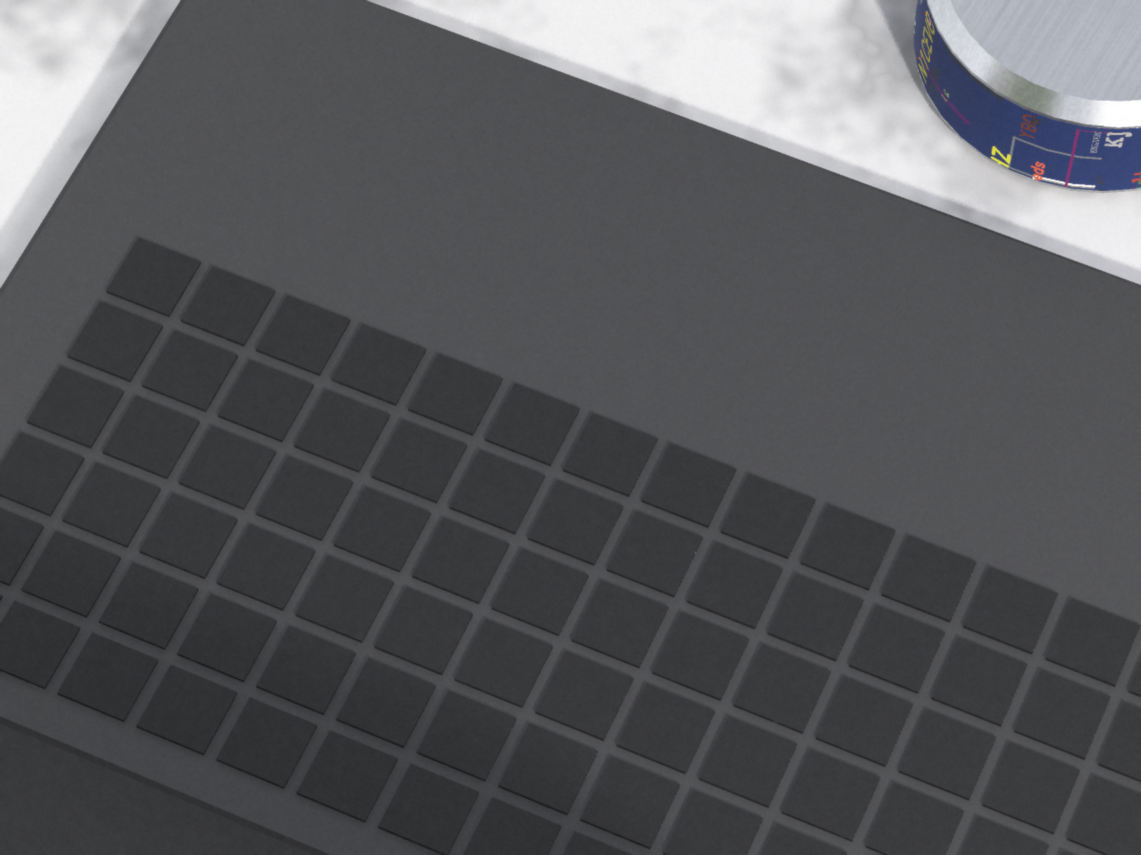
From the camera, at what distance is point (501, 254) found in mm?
860

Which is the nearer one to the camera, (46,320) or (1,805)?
(1,805)

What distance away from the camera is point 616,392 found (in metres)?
0.841

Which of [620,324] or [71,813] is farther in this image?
[620,324]

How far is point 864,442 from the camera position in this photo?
2.739 ft

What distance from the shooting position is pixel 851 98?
0.898m

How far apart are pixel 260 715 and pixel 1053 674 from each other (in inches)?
6.70

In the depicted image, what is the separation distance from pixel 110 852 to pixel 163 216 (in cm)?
20.5

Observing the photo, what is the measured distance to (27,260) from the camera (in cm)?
85.8

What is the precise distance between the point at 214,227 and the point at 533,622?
0.127 meters

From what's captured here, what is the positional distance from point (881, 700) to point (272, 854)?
13.7 cm

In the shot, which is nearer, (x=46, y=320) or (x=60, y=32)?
(x=46, y=320)

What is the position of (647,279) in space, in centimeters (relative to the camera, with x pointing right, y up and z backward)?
(1.8, 3.4, -85.6)

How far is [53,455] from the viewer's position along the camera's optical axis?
32.68 inches

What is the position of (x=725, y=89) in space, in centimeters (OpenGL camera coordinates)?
(3.7, 8.1, -89.9)

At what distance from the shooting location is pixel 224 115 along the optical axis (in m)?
0.879

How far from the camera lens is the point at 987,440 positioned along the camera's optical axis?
2.741 ft

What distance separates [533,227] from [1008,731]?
6.46 inches

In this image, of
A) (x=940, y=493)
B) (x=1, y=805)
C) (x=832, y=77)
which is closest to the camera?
(x=1, y=805)

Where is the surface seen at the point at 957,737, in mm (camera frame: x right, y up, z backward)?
(82, -66, -797)

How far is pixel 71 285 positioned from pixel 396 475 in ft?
0.297

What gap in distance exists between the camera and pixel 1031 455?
2.734 feet

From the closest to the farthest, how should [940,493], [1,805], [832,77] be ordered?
[1,805], [940,493], [832,77]
